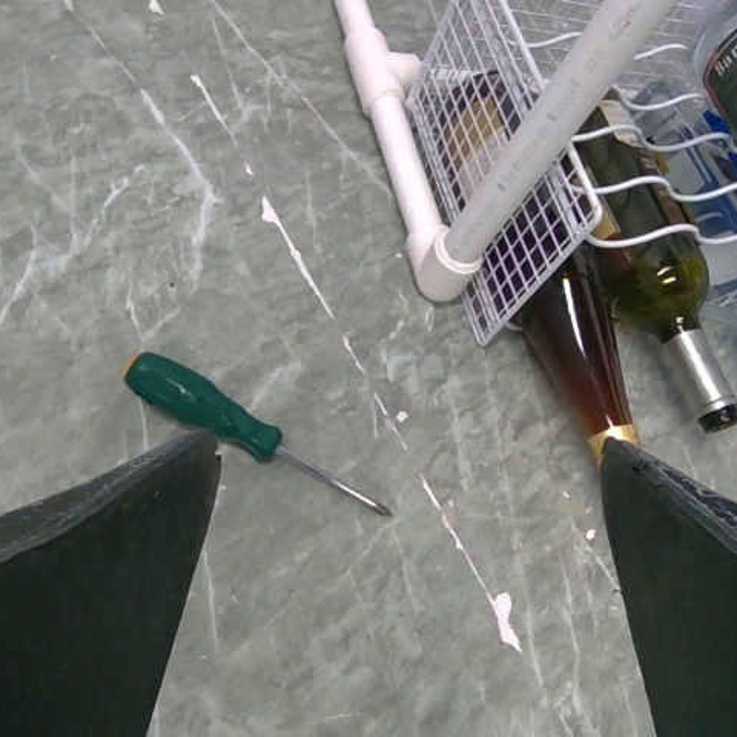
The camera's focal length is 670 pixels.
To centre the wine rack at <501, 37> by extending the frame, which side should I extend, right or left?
right
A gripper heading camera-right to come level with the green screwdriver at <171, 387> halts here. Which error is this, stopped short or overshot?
overshot
